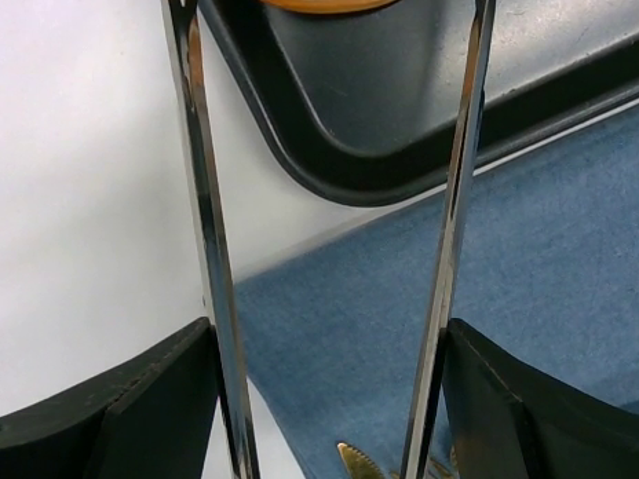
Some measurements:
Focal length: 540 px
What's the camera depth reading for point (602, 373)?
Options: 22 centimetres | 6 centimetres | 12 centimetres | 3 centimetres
22 centimetres
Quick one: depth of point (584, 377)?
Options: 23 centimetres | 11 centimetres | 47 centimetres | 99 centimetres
23 centimetres
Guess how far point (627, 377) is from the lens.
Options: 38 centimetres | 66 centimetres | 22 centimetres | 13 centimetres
22 centimetres
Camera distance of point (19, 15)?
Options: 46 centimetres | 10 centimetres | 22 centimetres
22 centimetres
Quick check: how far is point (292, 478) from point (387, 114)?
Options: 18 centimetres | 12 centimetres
18 centimetres
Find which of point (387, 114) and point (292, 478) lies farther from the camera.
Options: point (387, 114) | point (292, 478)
point (292, 478)
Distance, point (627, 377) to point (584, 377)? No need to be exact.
2 centimetres
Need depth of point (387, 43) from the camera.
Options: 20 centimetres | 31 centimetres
20 centimetres
